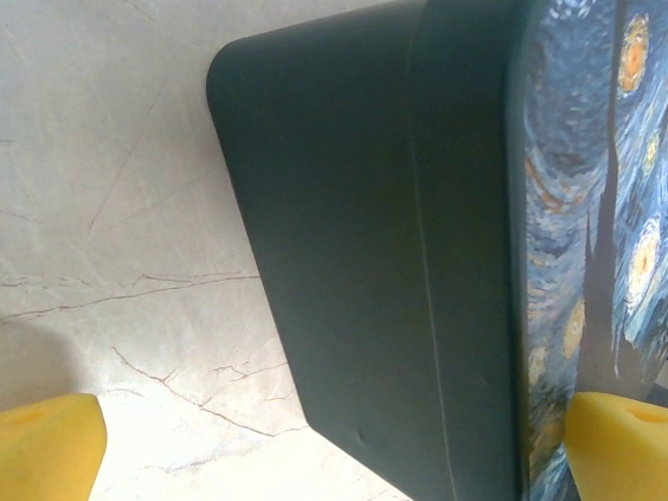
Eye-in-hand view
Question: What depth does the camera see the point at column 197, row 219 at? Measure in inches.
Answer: Around 4.4 in.

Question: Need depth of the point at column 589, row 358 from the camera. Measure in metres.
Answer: Roughly 0.098 m from the viewpoint.

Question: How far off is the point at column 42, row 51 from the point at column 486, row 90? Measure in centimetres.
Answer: Looks like 7.8 cm.

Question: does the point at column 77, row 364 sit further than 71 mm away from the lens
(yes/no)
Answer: yes

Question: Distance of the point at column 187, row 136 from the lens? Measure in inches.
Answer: About 4.1 in from the camera.

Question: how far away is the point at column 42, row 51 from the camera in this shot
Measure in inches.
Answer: The depth is 3.3 in.

